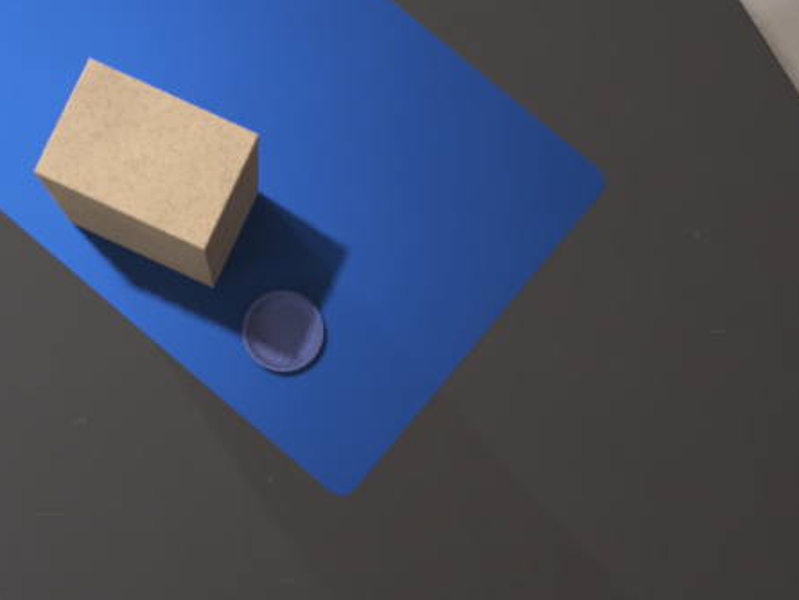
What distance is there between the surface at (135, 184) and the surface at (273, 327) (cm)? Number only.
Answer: 19
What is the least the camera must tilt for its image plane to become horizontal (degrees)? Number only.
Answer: 8
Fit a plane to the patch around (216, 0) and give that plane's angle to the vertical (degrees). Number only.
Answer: 90
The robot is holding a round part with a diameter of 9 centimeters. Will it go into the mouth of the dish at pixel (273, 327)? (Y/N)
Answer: N.
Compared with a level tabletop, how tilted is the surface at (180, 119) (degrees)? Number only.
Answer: 0
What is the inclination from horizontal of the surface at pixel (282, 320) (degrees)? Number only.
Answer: 0
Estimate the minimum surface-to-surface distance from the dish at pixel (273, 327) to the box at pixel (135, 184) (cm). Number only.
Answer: 3
